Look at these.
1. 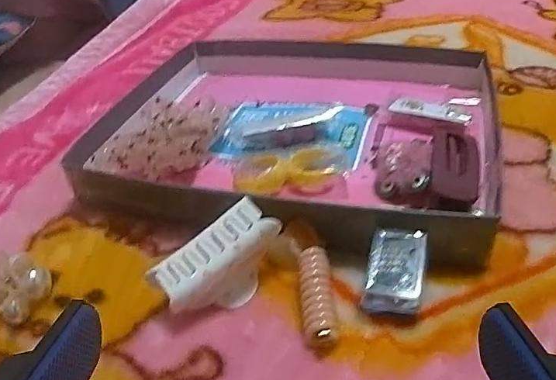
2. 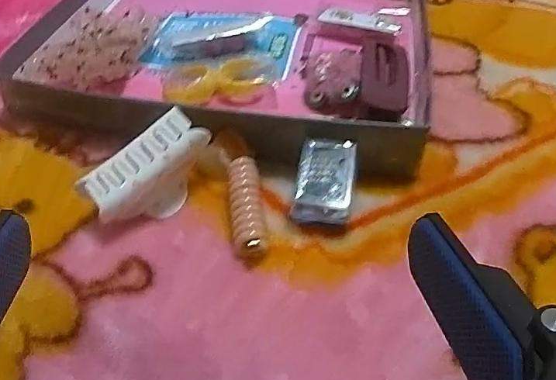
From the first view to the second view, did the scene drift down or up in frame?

up

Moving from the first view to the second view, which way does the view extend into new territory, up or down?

down

